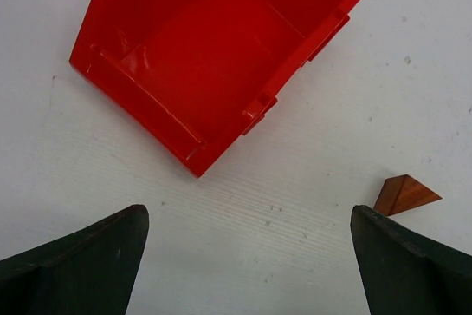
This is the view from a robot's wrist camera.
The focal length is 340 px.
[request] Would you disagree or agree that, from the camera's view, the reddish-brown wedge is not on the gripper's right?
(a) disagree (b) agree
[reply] a
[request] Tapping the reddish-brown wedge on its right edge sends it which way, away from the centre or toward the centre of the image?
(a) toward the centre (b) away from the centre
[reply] a
